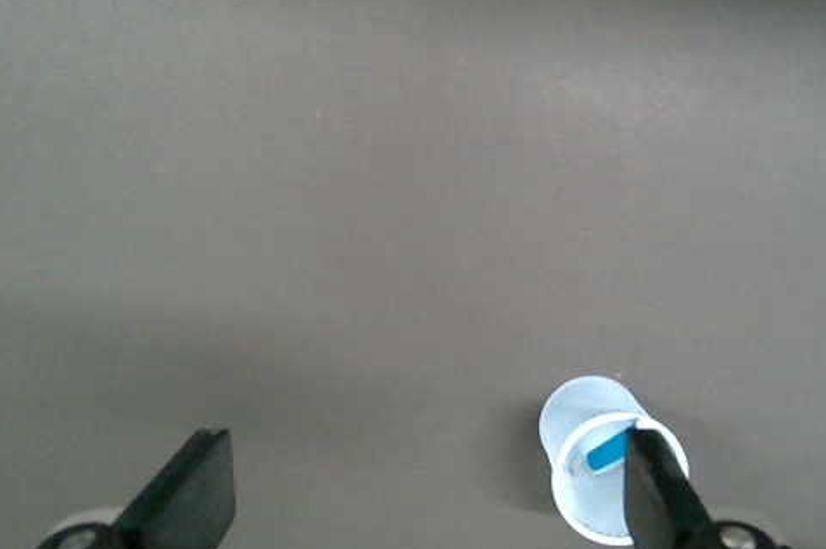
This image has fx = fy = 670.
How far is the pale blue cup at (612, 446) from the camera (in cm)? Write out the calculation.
True size ≈ 8.5 cm
Edge pixels: (557, 505), (645, 413)
Size in the image = √((645 − 557)² + (505 − 413)²) = 127 px
Distance = focal length × true size ÷ size in the image = 670 × 8.5 ÷ 127 = 44.8 cm
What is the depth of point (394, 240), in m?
0.518
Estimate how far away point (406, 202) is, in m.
0.516
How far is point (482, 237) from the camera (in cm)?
51.9
